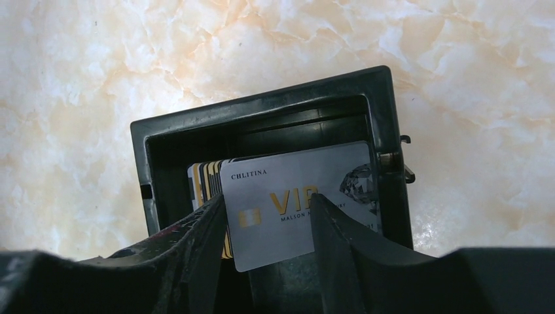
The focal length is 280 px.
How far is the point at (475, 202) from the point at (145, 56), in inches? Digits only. 9.9
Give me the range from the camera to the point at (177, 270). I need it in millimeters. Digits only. 70
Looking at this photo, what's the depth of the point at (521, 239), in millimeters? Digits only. 157
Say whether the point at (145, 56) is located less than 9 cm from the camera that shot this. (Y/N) N
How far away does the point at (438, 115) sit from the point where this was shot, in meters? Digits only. 0.164
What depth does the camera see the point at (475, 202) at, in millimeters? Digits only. 162
